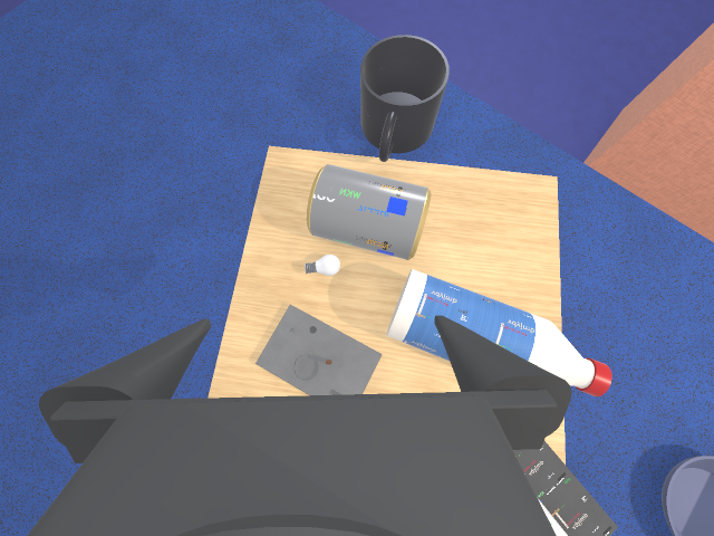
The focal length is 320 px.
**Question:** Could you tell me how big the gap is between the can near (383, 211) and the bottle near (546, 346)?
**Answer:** 1 centimetre

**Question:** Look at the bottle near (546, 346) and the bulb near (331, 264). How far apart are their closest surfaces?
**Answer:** 7 centimetres

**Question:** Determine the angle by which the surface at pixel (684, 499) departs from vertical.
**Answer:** 90°

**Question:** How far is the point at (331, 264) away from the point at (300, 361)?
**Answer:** 10 centimetres

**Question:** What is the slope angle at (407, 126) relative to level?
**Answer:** 90°

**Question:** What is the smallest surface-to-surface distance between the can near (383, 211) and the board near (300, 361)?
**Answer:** 7 centimetres

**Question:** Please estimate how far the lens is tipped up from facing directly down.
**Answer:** 15°

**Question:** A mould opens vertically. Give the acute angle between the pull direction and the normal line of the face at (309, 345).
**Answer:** 0°

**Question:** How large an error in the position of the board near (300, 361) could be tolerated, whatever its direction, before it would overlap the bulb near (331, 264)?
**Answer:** 4 centimetres

